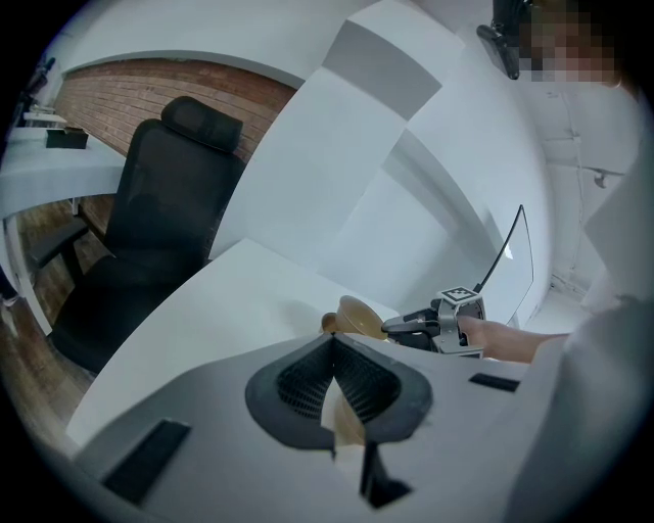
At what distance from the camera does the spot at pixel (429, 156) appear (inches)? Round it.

I'd estimate 22 in.

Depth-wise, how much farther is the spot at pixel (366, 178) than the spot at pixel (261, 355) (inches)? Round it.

About 18 in further away.

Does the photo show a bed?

Nope.

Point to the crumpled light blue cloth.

I can't answer that: there isn't a crumpled light blue cloth in the photo.

